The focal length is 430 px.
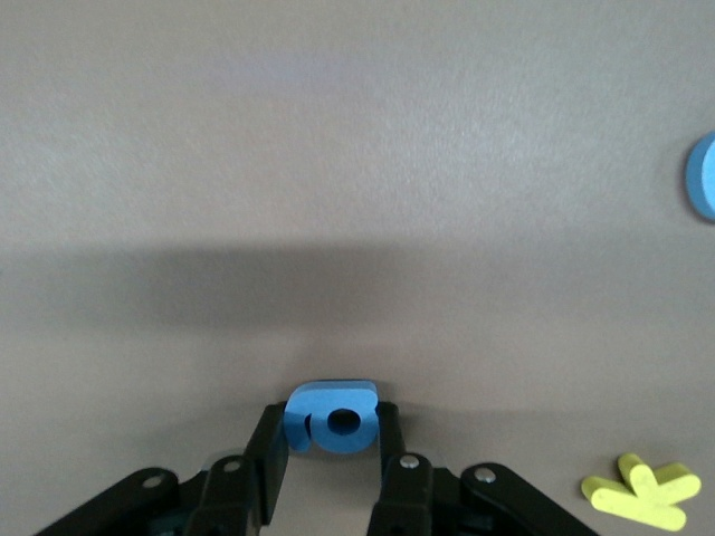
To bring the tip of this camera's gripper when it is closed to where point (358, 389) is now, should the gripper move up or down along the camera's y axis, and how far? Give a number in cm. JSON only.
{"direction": "up", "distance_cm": 2.1}

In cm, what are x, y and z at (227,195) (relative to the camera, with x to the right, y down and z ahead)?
(-4.3, -2.4, 14.0)

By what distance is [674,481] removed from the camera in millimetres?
141

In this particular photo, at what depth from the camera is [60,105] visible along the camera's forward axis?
0.14 m

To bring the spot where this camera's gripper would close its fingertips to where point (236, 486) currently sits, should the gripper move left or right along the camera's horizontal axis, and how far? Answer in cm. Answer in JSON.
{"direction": "left", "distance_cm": 2.0}

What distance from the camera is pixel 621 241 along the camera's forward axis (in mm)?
138

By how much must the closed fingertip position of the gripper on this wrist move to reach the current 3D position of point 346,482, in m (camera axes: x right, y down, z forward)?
(0.006, 0.016, -0.011)

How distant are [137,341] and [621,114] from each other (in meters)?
0.17

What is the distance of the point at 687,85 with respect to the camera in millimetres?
132

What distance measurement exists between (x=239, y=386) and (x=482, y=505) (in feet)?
0.28

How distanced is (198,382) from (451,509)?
91 millimetres

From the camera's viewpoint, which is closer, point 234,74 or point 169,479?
point 169,479

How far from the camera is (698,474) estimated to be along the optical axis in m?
0.15

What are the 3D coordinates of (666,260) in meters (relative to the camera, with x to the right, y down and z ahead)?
(0.099, -0.003, 0.138)

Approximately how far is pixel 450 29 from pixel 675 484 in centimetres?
16.3

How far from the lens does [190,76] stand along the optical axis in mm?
136

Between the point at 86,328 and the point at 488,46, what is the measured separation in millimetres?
161

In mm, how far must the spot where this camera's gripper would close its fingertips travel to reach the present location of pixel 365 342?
42

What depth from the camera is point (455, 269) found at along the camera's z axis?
141mm

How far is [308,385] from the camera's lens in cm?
14.5

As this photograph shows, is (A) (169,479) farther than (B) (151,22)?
No

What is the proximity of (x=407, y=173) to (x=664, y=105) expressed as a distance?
8.2 cm

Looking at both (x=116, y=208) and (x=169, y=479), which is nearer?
(x=169, y=479)

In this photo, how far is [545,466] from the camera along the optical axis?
0.15m

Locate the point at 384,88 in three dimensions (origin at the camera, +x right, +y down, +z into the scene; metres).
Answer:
(0.008, -0.057, 0.135)
